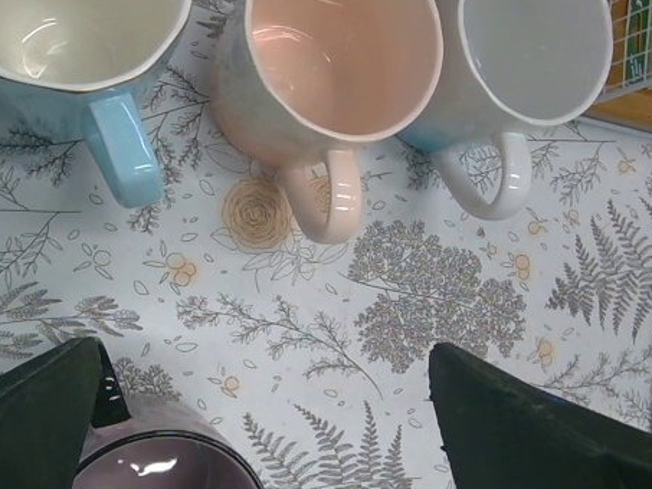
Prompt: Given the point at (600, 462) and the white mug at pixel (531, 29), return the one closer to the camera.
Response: the point at (600, 462)

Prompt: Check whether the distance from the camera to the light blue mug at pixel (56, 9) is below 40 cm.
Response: yes

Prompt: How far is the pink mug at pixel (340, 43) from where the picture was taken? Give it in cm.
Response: 30.2 cm

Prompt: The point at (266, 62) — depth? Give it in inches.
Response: 12.1 in

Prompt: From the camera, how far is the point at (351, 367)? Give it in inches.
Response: 12.8 in

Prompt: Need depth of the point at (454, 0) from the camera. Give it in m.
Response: 0.256 m

